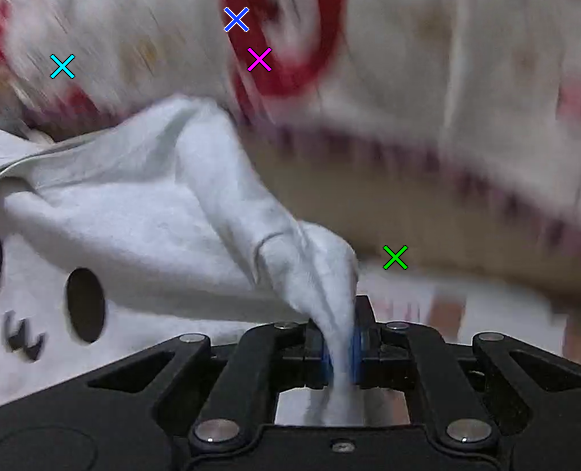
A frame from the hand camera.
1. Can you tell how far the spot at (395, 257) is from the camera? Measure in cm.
59.7
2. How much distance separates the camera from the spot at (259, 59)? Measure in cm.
47.1
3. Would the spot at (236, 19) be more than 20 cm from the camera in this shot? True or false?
true
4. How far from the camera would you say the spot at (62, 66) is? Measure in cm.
73.3
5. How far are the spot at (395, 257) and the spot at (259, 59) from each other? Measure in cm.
32.7
